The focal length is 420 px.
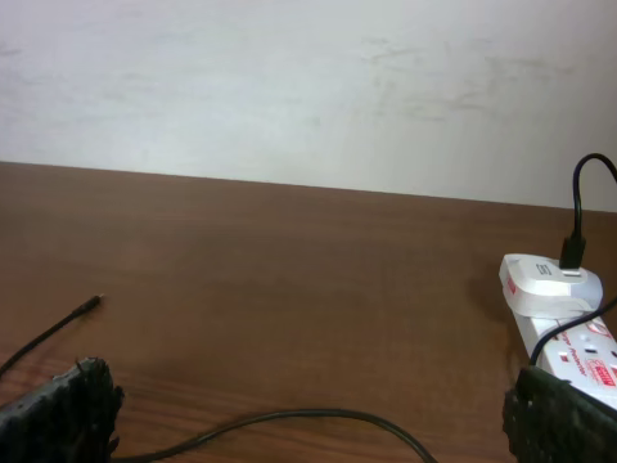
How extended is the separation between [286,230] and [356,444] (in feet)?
0.949

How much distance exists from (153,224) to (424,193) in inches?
14.90

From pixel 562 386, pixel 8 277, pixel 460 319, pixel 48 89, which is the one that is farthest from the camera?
pixel 48 89

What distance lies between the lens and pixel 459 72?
0.527 metres

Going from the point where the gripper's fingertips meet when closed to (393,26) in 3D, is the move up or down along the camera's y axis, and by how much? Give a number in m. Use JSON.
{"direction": "up", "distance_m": 0.290}

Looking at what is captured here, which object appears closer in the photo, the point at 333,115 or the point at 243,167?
the point at 333,115

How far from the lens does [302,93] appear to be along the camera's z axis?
57.1 centimetres

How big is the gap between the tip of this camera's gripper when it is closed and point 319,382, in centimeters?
22.9

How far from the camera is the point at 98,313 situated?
1.226 feet

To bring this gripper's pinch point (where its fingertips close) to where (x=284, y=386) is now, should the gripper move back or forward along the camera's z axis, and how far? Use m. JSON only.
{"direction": "forward", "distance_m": 0.212}

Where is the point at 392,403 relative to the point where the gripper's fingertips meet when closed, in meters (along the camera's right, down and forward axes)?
(0.058, 0.088, 0.200)

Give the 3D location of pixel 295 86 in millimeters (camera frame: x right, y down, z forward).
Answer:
(-18, -197, 569)

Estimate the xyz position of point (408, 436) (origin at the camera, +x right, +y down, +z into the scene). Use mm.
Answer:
(66, 135, 272)

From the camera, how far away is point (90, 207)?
557 mm

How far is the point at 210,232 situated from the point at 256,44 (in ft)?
0.841

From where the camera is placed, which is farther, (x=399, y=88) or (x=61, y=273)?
(x=399, y=88)

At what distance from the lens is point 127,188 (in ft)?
2.019

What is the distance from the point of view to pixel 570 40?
0.489m

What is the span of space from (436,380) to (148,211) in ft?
1.358

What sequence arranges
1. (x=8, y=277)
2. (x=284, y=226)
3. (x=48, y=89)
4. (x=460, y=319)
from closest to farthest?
1. (x=460, y=319)
2. (x=8, y=277)
3. (x=284, y=226)
4. (x=48, y=89)

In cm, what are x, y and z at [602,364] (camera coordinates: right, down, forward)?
(21.1, 9.6, 29.3)

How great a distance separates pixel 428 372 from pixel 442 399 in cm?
2.5

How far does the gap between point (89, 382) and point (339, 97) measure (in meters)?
0.533

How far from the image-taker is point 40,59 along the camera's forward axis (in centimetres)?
60.5

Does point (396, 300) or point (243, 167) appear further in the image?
point (243, 167)

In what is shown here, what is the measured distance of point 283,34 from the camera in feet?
1.766

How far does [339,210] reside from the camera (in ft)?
1.868
